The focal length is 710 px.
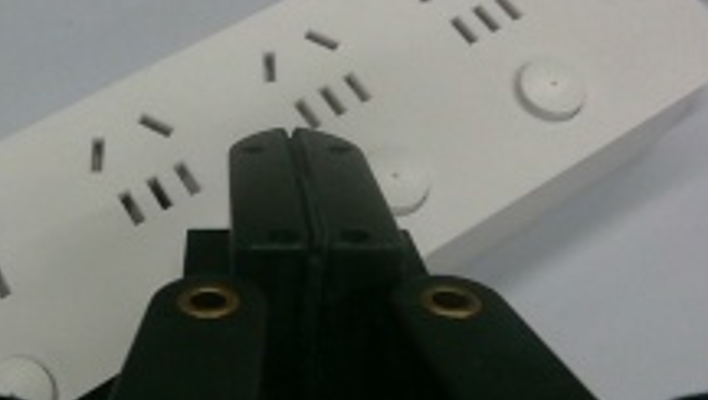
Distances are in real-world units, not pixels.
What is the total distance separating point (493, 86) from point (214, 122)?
6.0cm

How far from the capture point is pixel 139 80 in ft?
0.489

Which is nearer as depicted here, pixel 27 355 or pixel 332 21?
pixel 27 355

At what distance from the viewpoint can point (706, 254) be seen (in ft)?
0.621

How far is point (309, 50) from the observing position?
0.158m

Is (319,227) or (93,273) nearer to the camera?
(319,227)

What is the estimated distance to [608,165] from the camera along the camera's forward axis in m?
0.178

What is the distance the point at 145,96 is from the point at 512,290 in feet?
0.318

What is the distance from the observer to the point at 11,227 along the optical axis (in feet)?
0.430

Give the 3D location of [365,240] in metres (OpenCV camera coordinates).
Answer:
(0.001, 0.005, 0.086)

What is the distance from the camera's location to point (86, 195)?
13.6 cm

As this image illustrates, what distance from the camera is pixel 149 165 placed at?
141mm

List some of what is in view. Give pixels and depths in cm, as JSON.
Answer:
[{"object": "power strip", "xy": [201, 142], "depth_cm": 14.5}, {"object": "round button", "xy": [404, 178], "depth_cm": 14.6}]

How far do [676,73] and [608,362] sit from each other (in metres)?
0.066

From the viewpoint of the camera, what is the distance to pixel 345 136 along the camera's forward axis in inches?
5.90

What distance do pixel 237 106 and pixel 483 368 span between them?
0.094 metres

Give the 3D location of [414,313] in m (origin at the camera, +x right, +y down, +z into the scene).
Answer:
(0.006, 0.012, 0.079)

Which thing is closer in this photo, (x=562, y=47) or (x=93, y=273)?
(x=93, y=273)
